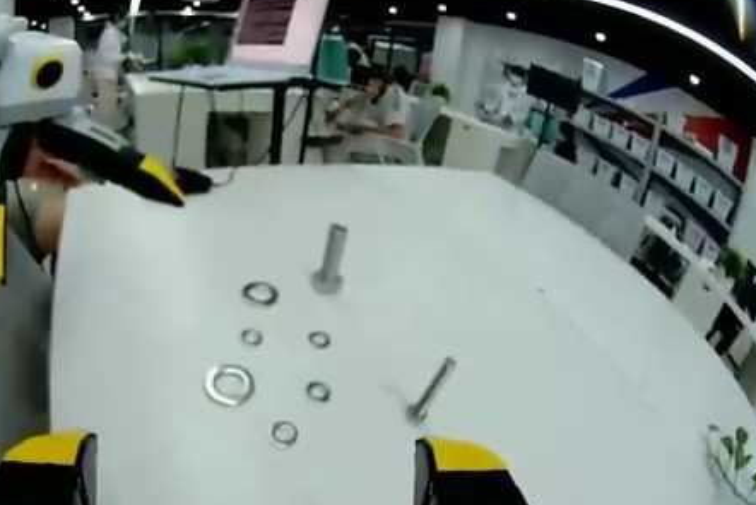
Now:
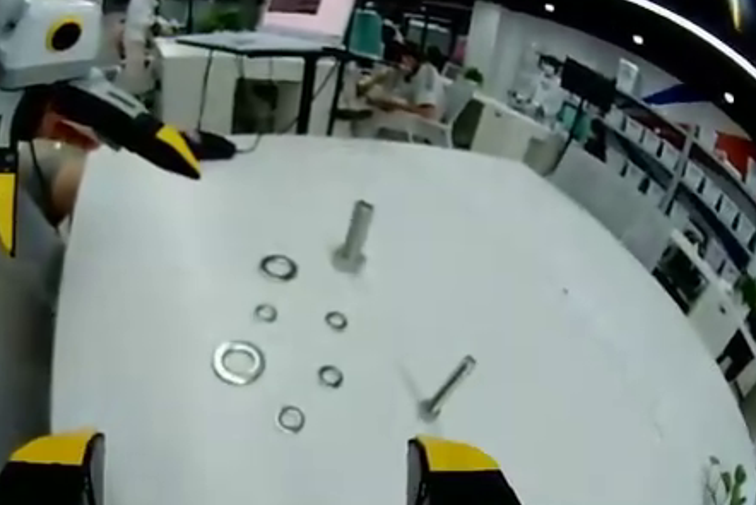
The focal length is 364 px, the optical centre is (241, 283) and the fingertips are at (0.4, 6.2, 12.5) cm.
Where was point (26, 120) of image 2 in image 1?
[13, 157]
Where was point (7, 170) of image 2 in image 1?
out of view
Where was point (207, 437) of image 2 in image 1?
[203, 455]
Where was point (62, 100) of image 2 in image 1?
[47, 136]
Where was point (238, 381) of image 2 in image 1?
[229, 402]
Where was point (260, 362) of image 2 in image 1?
[250, 383]
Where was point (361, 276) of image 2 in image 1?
[341, 296]
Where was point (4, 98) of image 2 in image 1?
out of view
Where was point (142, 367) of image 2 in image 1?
[136, 393]
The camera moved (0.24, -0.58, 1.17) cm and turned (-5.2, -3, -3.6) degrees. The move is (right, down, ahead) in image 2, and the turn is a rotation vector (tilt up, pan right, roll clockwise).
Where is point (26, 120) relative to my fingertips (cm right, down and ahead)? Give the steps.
Match in image 1: (13, 157)
Lens distortion: too large to triangulate
Depth ≈ 20.8 cm
Right of the camera ≈ -15.4 cm
Down from the camera ≈ -11.6 cm
From the fingertips = (right, down, depth) - fingertips = (-15.4, -11.6, 20.8) - (0.4, 6.2, 12.5) = (-15.8, -17.8, 8.3) cm
If I closed now, would that point be between the fingertips? no
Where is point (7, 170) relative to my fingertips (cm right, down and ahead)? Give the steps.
Match in image 1: out of view, so can't triangulate
Depth ≈ 17.6 cm
Right of the camera ≈ -13.9 cm
Down from the camera ≈ -6.7 cm
From the fingertips = (right, down, depth) - fingertips = (-13.9, -6.7, 17.6) - (0.4, 6.2, 12.5) = (-14.3, -12.9, 5.1) cm
If I closed now, would that point be between the fingertips? no
